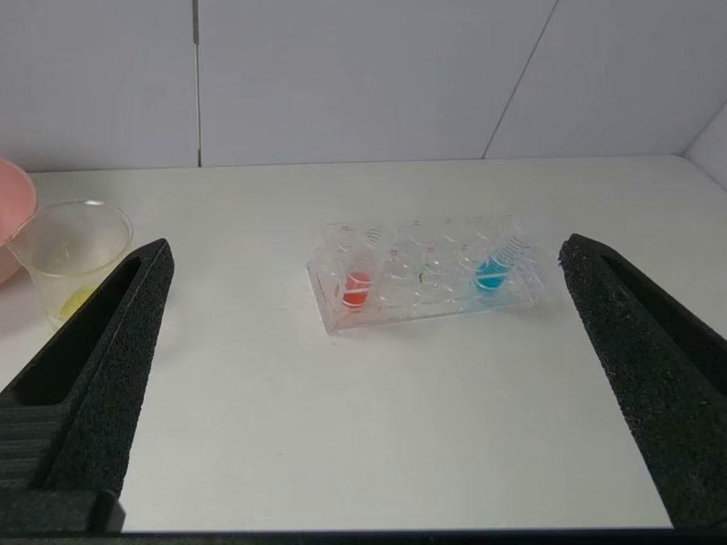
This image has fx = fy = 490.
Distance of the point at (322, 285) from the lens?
Estimated at 48.6 cm.
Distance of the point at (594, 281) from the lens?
Estimated at 10.8 cm.
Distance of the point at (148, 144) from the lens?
Estimated at 53.9 cm.
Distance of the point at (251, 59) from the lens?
Estimated at 49.9 cm.
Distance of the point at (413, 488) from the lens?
Estimated at 39.5 cm.
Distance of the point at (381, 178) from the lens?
Estimated at 64.9 cm.
